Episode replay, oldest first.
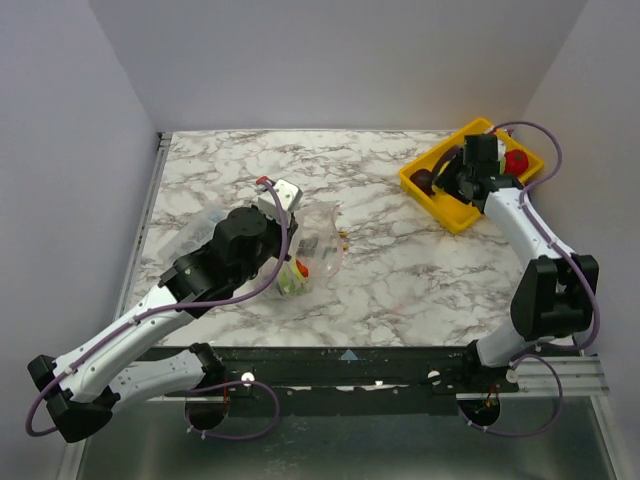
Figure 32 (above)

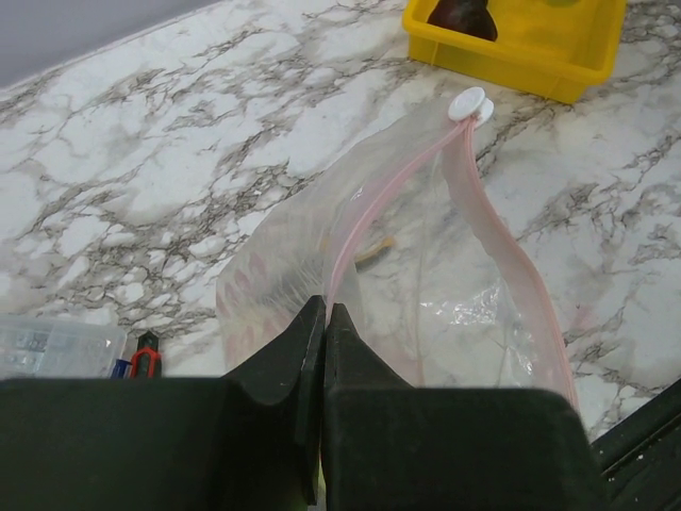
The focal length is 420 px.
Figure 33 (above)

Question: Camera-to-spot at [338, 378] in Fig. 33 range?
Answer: 7.8 centimeters

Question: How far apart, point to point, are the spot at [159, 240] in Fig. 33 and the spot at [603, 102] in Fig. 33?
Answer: 56.8 centimeters

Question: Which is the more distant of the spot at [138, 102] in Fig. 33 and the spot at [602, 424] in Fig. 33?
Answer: The spot at [138, 102] in Fig. 33

